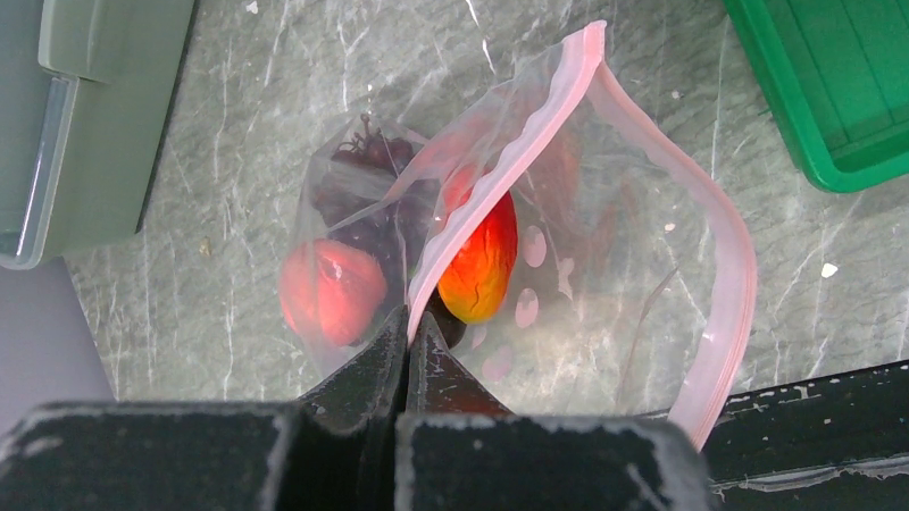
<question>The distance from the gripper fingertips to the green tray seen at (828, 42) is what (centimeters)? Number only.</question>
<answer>35.2</answer>
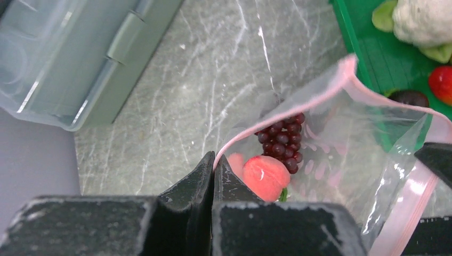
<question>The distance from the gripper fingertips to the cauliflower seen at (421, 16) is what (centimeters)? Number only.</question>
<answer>44.1</answer>
